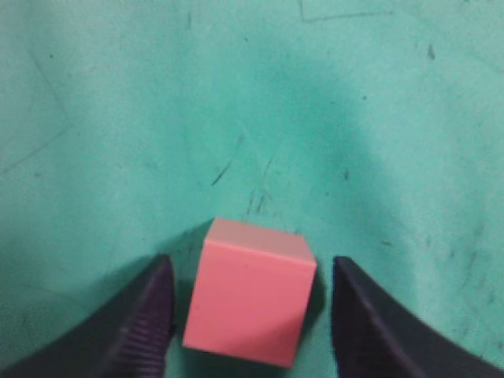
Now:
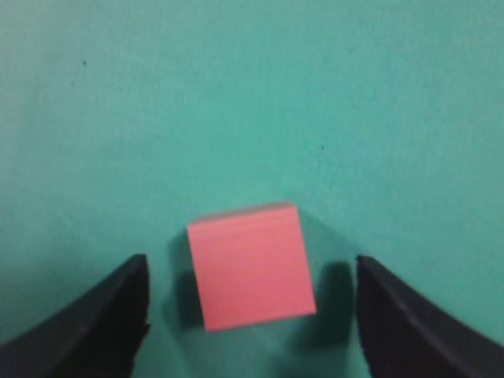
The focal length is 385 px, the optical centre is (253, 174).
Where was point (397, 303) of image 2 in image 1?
on the gripper
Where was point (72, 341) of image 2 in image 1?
on the gripper
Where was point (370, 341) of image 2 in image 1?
on the gripper
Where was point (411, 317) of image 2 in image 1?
on the gripper
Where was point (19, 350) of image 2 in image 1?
on the gripper
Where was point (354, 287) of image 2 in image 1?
on the gripper
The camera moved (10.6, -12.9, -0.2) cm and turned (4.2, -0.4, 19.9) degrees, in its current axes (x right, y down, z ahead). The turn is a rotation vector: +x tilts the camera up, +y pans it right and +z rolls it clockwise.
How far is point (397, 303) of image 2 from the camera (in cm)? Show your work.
In image 1: it moves with the camera, so can't triangulate
Estimated depth ≈ 9.1 cm
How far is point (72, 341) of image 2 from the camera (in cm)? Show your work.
In image 1: it moves with the camera, so can't triangulate
Estimated depth ≈ 7.0 cm
